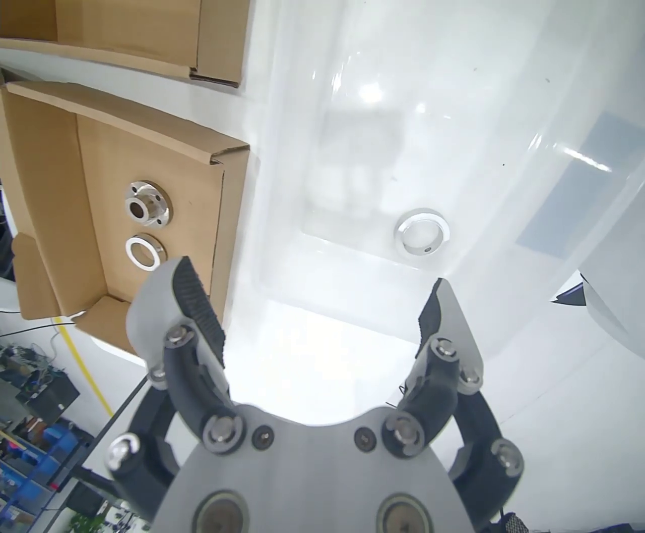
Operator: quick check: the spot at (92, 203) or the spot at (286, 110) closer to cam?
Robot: the spot at (286, 110)
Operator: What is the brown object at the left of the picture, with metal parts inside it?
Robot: It is an open cardboard box.
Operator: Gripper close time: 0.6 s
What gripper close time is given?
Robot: The gripper close time given is 0.6 s.
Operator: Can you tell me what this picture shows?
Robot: Seen from above, a two-fingered gripper reaches toward a white work surface with a clear bin containing a silvery-white ring, and beside it an open cardboard box holding a flanged metal part and another ring.
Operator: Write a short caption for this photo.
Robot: A robot gripper hovers over a clear plastic bin holding a ring, next to a cardboard box of metal parts.
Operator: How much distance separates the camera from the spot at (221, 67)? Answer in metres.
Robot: about 0.165 m
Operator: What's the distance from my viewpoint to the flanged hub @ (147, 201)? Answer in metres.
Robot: about 0.259 m
